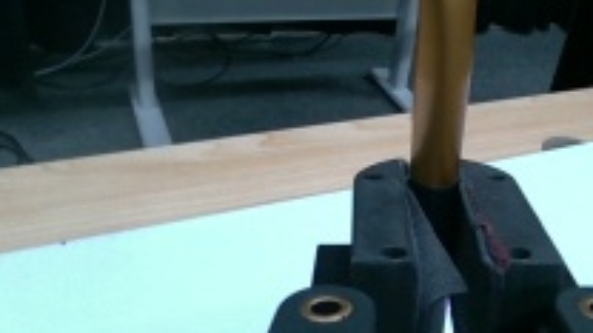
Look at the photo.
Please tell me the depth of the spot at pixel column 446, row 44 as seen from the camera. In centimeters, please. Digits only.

9

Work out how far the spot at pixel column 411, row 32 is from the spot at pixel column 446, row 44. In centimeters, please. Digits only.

178

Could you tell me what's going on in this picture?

A black gripper is holding an upright gold-brown rod over a pale surface with a wooden edge, with metal legs and cables on a dark floor behind.

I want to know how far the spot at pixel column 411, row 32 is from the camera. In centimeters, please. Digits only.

180

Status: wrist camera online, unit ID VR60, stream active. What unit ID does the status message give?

The unit ID is VR60.

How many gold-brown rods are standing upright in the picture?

Just one.

